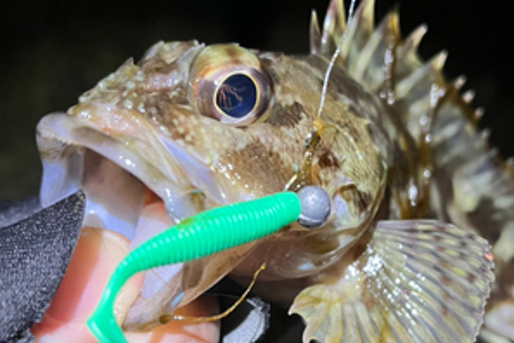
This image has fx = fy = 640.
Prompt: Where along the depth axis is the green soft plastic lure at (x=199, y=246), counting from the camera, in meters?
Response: 0.108 meters

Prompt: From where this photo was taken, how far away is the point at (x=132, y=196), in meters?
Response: 0.136 meters

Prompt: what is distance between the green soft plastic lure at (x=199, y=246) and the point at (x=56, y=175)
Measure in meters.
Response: 0.044 meters

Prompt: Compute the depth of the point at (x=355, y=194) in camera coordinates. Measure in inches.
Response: 6.2 inches

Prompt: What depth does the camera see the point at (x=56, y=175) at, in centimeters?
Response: 13.2 centimeters

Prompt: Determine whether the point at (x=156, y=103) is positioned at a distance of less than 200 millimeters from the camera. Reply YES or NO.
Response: YES

